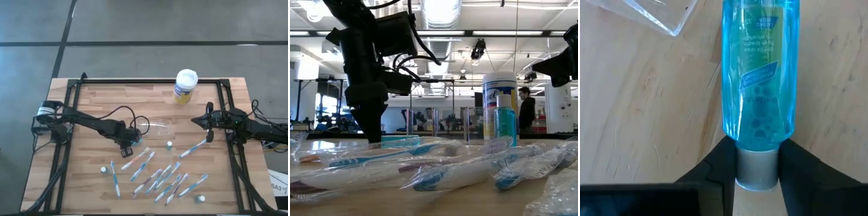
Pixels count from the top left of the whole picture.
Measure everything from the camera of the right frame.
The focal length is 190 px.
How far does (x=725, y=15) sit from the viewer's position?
0.090 metres

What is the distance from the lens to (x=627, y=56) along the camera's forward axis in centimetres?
11.3

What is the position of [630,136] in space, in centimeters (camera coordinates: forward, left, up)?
(11.9, 5.5, -1.7)

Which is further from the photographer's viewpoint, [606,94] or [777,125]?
[606,94]

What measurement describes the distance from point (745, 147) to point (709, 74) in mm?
47

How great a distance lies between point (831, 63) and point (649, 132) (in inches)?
4.39

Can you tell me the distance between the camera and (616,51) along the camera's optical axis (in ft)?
0.372

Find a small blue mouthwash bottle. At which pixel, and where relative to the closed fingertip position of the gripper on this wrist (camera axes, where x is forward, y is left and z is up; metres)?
(758, 71), offset (-0.023, 0.003, 0.036)

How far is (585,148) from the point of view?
12.2 cm

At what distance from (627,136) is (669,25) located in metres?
0.068

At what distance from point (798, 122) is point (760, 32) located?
0.184 feet

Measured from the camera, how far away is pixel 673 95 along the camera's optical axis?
0.114 metres

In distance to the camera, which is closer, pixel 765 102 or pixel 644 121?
pixel 765 102

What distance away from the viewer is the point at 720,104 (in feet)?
0.368

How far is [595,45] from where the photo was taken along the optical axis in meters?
0.114

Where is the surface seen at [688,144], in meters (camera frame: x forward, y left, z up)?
(0.116, 0.020, -0.022)

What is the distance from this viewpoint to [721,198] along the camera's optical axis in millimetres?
59
